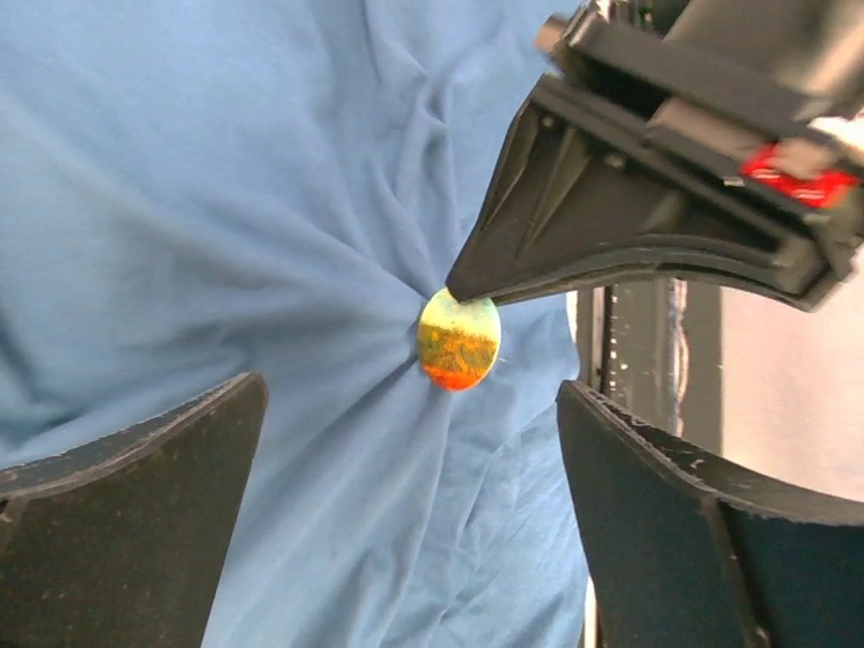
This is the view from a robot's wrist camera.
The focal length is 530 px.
In the camera image, which side of the hand is the small pale disc on: right or left? Return JSON.
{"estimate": "right"}
How should the gripper move laterally to line up with the garment at (245, 182): to the right or to the left? Return JSON.
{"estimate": "left"}
If the small pale disc were slid to the garment at (245, 182), which way would it move in the image, down or up? Return JSON.
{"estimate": "up"}
Is 25 centimetres of forward travel enough to carry the fingertips beyond the point where they line up with the garment at (245, 182)? Return JSON.
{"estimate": true}
